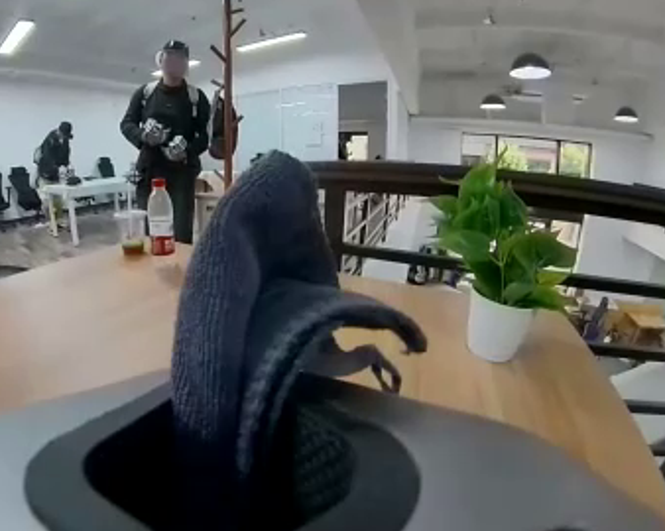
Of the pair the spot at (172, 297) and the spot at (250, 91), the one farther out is the spot at (250, 91).
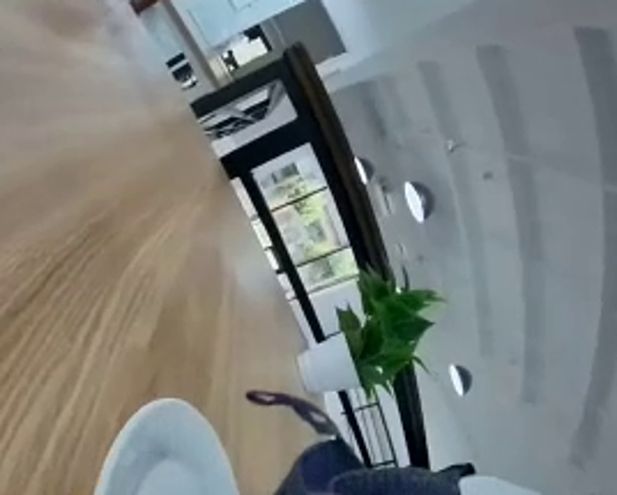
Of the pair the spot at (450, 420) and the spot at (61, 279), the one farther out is the spot at (450, 420).
